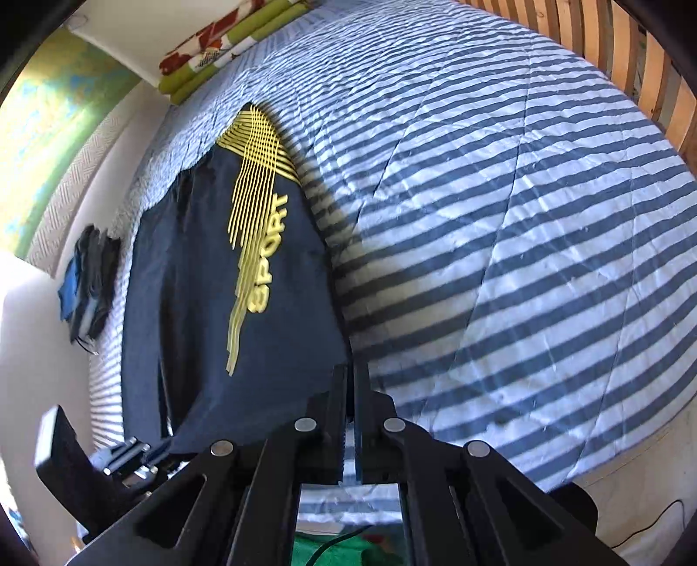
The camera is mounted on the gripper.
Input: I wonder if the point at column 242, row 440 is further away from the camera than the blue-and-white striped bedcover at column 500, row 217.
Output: yes
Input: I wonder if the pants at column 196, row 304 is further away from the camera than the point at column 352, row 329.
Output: yes
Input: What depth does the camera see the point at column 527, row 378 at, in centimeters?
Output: around 12.5 cm
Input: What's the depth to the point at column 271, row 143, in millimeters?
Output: around 279 mm
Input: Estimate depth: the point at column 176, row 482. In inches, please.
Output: around 1.9 in
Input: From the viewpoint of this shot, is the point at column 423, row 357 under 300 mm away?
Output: yes
